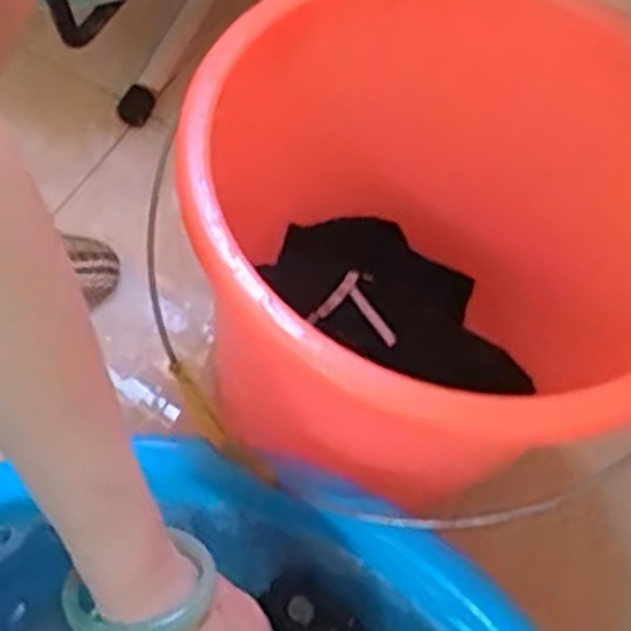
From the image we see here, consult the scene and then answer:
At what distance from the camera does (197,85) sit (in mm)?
484

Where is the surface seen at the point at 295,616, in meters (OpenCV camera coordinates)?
(-0.014, 0.169, 0.530)

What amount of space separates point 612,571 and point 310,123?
0.45 meters

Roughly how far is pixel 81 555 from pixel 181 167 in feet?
0.68

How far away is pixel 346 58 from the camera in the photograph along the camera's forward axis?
63.4 centimetres

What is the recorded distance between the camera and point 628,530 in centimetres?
80.2

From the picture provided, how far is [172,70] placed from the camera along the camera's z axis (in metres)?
0.85

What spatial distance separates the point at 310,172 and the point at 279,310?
29.0cm

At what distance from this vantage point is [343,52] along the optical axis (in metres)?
0.63

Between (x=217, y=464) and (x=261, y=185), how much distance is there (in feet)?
0.84

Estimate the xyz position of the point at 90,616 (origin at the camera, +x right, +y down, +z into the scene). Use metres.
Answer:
(-0.096, 0.126, 0.385)

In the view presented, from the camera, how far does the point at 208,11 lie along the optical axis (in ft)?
3.03

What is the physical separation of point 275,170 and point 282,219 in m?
0.05

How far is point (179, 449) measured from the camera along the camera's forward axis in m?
0.54

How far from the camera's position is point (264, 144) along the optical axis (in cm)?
68.7

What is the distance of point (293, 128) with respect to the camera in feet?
2.22

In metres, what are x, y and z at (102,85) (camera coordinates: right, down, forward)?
(-0.212, -0.228, 0.848)

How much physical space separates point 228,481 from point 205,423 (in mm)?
42
